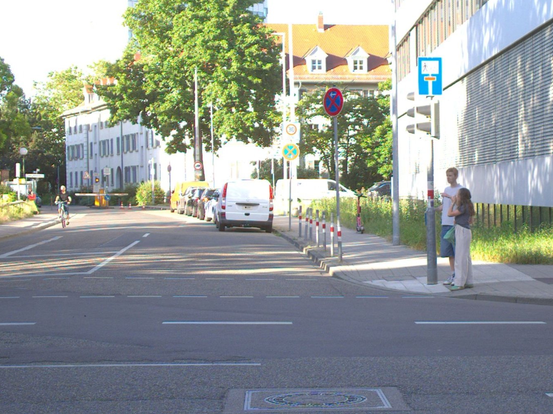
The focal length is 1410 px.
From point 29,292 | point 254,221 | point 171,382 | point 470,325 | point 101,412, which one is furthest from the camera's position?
point 254,221

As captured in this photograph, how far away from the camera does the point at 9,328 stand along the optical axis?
1579 centimetres

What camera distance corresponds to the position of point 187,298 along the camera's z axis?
20.3m

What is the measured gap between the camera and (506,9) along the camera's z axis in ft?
132

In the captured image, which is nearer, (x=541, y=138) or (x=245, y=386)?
(x=245, y=386)

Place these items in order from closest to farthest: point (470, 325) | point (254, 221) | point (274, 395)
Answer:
point (274, 395), point (470, 325), point (254, 221)

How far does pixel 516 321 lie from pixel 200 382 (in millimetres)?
6605

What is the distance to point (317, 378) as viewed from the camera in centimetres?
1152

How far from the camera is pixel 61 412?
9.71 m

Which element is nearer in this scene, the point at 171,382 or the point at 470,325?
the point at 171,382

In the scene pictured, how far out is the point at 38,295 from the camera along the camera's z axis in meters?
20.7

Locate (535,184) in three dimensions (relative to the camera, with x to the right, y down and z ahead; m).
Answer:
(6.61, -0.57, 35.89)

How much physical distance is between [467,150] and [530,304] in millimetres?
31857

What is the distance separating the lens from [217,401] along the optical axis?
10154 millimetres

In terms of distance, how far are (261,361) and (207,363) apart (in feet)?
1.63

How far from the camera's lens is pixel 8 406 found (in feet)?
32.9

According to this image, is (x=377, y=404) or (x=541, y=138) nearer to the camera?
(x=377, y=404)

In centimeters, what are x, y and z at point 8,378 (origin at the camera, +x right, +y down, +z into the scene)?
(-221, 140, 1170)

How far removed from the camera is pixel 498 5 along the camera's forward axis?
143ft

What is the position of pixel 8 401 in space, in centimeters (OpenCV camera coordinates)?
(-194, 140, 1027)

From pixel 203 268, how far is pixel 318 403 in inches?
711

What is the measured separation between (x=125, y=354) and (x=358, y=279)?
11907mm

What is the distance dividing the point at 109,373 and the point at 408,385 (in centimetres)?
260
